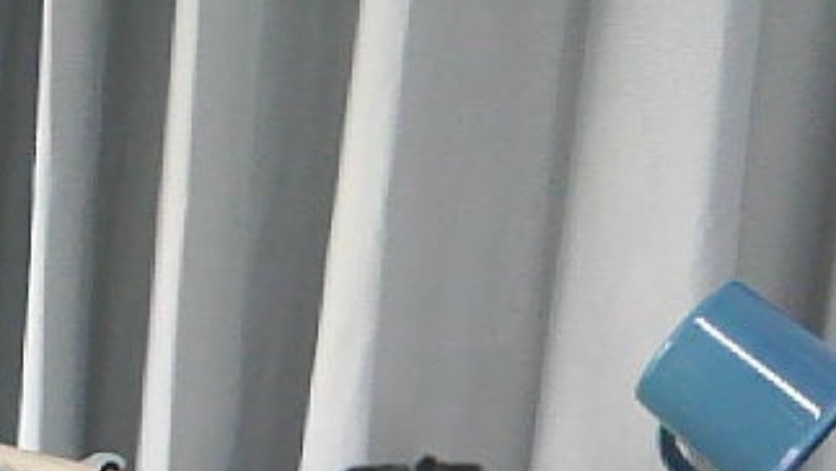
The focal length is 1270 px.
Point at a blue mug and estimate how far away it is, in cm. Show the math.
Location: (746, 389)
Endpoints: (672, 334), (807, 454)
Span in pixels = sqrt((807 - 672)^2 + (454 - 334)^2) = 181 px
Physical span ≈ 6.9 cm
Depth = focal length * physical span / span in pixels = 1270 * 6.9 / 181 = 48.4 cm
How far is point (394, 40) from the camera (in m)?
0.650
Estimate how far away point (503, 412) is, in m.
0.717
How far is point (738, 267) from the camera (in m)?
0.646
